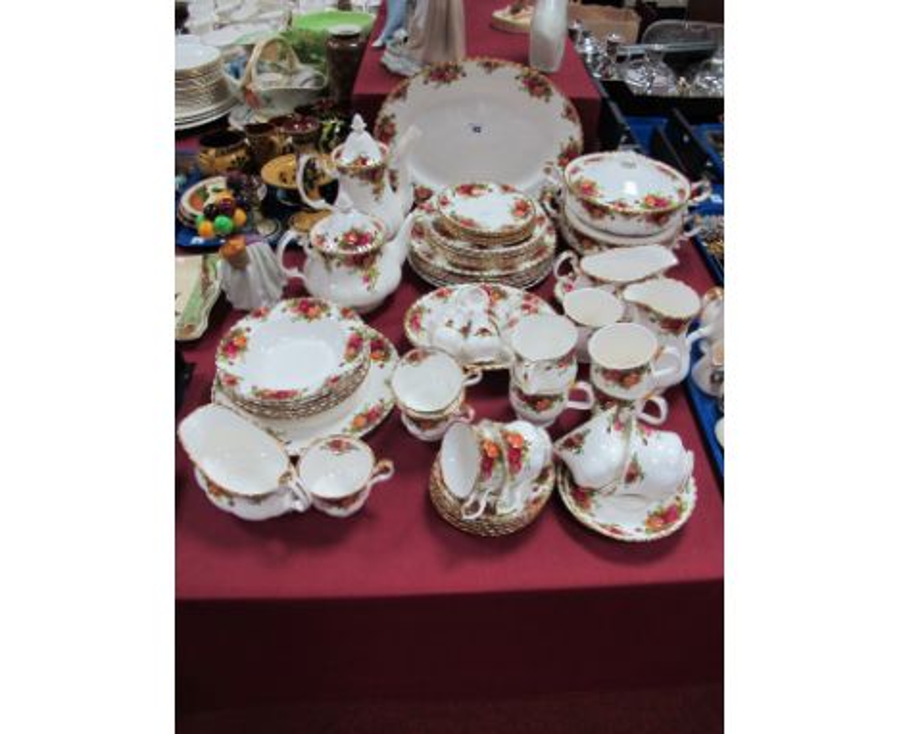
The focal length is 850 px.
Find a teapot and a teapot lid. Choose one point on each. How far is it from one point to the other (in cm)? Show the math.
Teapot: pixel (348, 258), depth ≈ 125.4 cm
Teapot lid: pixel (346, 231), depth ≈ 126.1 cm
Gap across the image ≈ 4.1 cm
Depth gap = 126.1 − 125.4 = 0.7 cm
Distance = √(gap across the image² + depth gap²) = √(4.1² + 0.7²) = 4.2 cm
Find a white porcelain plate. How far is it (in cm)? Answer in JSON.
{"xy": [481, 123], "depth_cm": 161.7}
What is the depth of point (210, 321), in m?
1.337
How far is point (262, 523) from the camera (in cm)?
105.1
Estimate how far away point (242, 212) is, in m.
1.518
